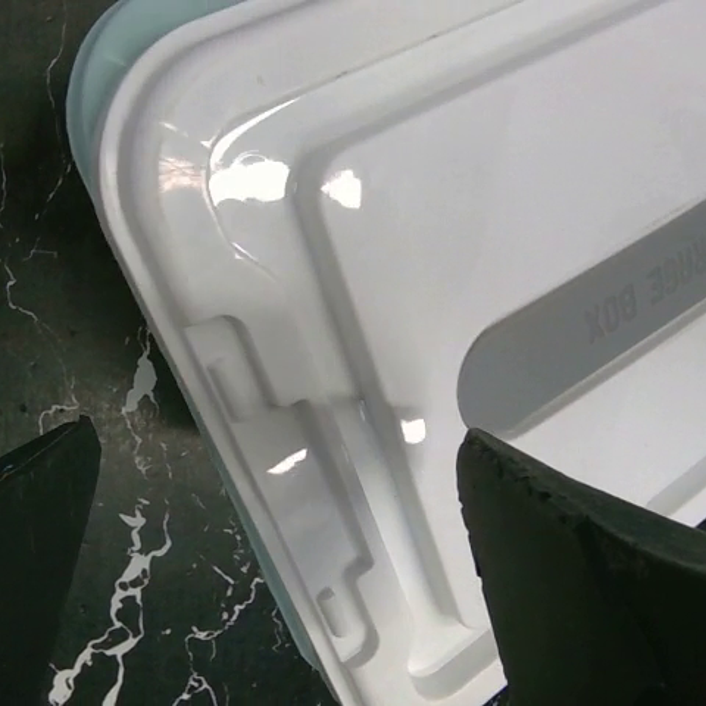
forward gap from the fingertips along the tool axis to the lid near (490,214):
5 centimeters
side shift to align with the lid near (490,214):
6 centimeters right
